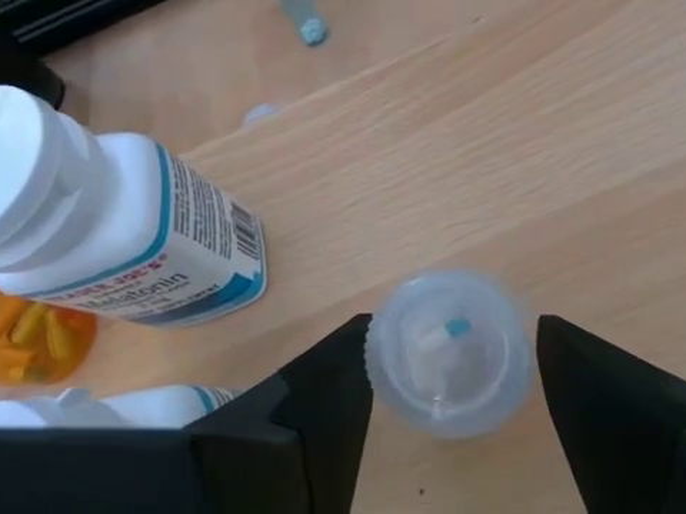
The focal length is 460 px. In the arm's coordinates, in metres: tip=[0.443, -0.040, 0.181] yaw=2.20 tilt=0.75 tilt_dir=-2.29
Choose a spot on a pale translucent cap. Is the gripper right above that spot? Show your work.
Pale translucent cap: at (449, 354)
Where the gripper would land: (455, 342)
Error right in the image ≈ 0.000 m
Error up in the image ≈ -0.006 m
Image right, in the arm's axes = (cos(yaw), sin(yaw)) = (cos(2.20), sin(2.20)) = (-0.589, 0.808)
Image up, in the arm's axes = (-sin(yaw), cos(yaw)) = (-0.808, -0.589)
Move = error right * image right + error up * image up = 0.000 * (-0.589, 0.808) + (-0.006) * (-0.808, -0.589) = (0.005, 0.004) m
Goal = tip + move = (0.443, -0.040) + (0.005, 0.004) = (0.448, -0.036) m
Distance to move = sqrt(0.005^2 + 0.004^2) = 0.006 m
Lined up (within 0.02 m)? 0.006 < 0.02, so yes
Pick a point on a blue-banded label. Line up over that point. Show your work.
Blue-banded label: at (197, 260)
Where the gripper would land: (455, 342)
Error right in the image ≈ -0.072 m
Error up in the image ≈ 0.027 m
Image right, in the arm's axes = (cos(yaw), sin(yaw)) = (cos(2.20), sin(2.20)) = (-0.589, 0.808)
Image up, in the arm's axes = (-sin(yaw), cos(yaw)) = (-0.808, -0.589)
Move = error right * image right + error up * image up = -0.072 * (-0.589, 0.808) + 0.027 * (-0.808, -0.589) = (0.021, -0.074) m
Goal = tip + move = (0.443, -0.040) + (0.021, -0.074) = (0.464, -0.114) m
Distance to move = sqrt(0.021^2 + (-0.074)^2) = 0.077 m
Already lined up (within 0.02 m)? 0.077 >= 0.02, so no
